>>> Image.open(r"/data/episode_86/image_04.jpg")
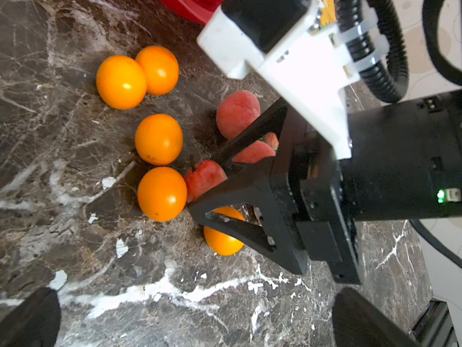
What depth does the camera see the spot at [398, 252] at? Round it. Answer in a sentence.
In camera coordinates, the spot at [398, 252] has a depth of 22 inches.

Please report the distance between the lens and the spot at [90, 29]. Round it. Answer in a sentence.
In camera coordinates, the spot at [90, 29] has a depth of 7 inches.

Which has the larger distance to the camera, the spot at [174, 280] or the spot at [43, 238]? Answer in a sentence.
Between the spot at [174, 280] and the spot at [43, 238], the more distant from the lens is the spot at [174, 280].

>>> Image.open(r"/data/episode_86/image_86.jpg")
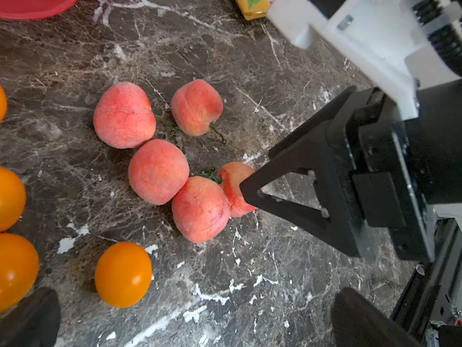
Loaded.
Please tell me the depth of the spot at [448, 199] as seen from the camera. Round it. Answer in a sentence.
The camera depth at the spot at [448, 199] is 6 inches.

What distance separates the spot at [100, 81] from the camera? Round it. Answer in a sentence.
The distance from the camera to the spot at [100, 81] is 8 inches.

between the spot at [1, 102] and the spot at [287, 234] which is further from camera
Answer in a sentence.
Of the spot at [1, 102] and the spot at [287, 234], the more remote from the camera is the spot at [287, 234].

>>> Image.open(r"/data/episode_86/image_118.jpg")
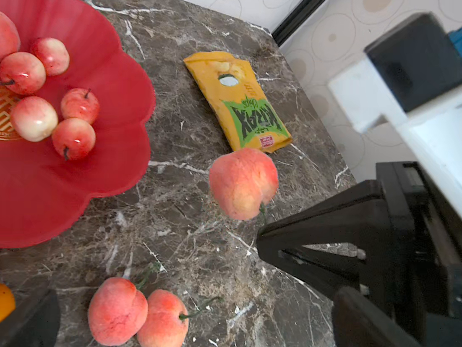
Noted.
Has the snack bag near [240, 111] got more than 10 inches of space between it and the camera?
Yes

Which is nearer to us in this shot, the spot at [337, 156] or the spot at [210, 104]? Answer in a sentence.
Of the spot at [210, 104] and the spot at [337, 156], the one nearer the lens is the spot at [210, 104].

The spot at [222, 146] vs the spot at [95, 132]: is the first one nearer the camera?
No

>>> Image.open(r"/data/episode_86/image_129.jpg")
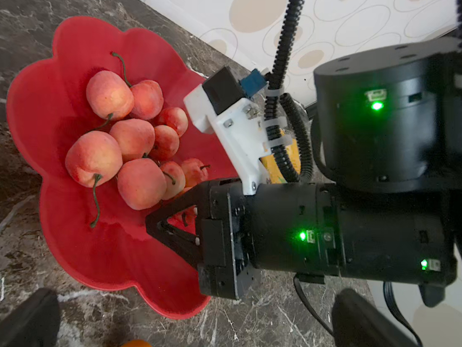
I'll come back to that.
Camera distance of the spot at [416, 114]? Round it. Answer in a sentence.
The spot at [416, 114] lies at roughly 5 inches from the camera.

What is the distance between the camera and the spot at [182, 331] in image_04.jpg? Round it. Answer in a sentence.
The spot at [182, 331] in image_04.jpg sits 8 inches from the camera.

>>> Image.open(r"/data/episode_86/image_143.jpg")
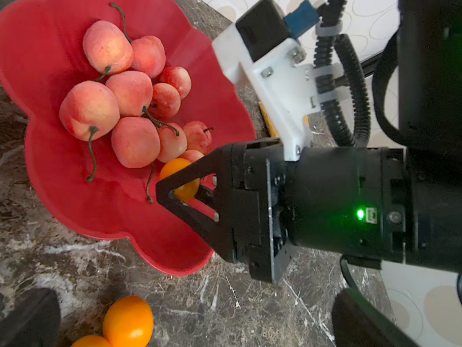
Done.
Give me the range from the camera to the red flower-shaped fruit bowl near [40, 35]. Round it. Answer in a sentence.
The distance between the lens and the red flower-shaped fruit bowl near [40, 35] is 7 inches.

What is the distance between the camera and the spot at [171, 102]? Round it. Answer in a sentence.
The camera sees the spot at [171, 102] at a depth of 10 inches.

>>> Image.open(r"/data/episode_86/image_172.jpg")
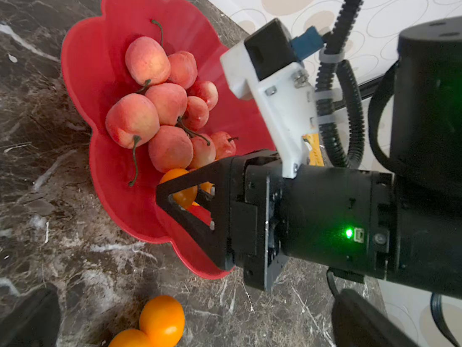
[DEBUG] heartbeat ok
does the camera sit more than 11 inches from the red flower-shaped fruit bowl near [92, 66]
No

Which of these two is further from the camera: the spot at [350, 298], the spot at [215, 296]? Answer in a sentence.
Depth comparison of the spot at [350, 298] and the spot at [215, 296]: the farther is the spot at [215, 296].

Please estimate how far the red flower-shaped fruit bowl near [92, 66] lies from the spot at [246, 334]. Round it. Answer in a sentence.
The actual distance between the red flower-shaped fruit bowl near [92, 66] and the spot at [246, 334] is close to 11 inches.

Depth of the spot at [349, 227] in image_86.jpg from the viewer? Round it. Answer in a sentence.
The estimated depth of the spot at [349, 227] in image_86.jpg from the camera is 6 inches.

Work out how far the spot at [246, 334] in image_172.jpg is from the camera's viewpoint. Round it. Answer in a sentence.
The estimated depth of the spot at [246, 334] in image_172.jpg from the camera is 12 inches.

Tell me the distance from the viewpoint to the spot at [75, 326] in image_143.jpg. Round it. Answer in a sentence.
The spot at [75, 326] in image_143.jpg is at a depth of 7 inches.

